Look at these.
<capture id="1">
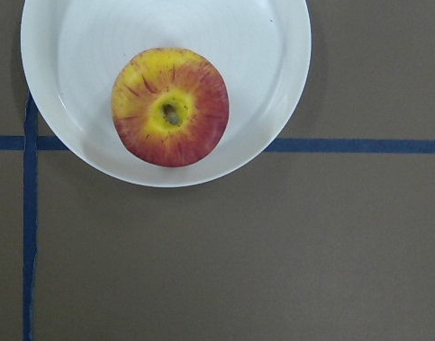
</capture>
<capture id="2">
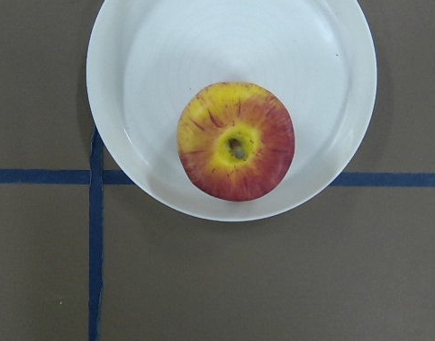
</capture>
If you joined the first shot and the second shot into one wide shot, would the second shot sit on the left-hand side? yes
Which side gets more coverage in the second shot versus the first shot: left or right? left
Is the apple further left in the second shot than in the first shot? no
